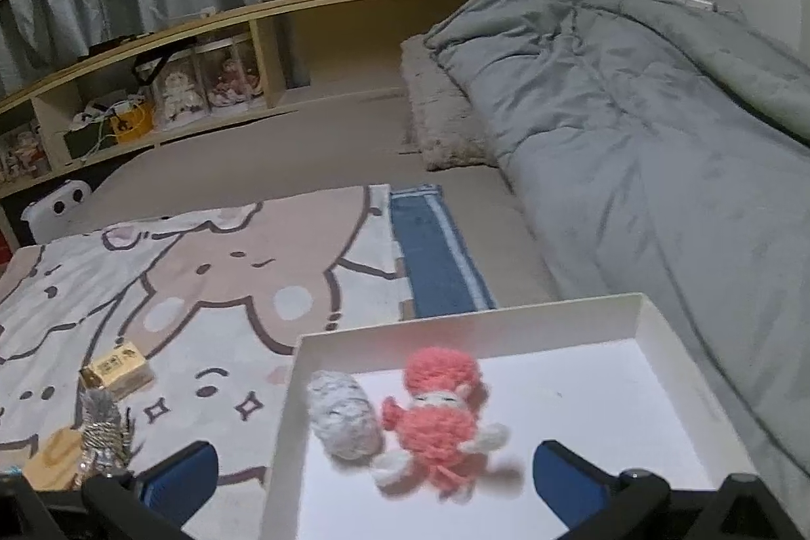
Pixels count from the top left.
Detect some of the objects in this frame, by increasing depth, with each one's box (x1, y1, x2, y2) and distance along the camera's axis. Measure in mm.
pink crochet doll: [373, 348, 508, 495]; 327 mm
white yarn ball: [306, 371, 384, 461]; 360 mm
silver pineapple figurine: [74, 388, 134, 488]; 379 mm
small gold box: [80, 341, 154, 400]; 458 mm
fluffy gray pillow: [401, 35, 496, 171]; 822 mm
orange basket: [110, 102, 153, 143]; 1199 mm

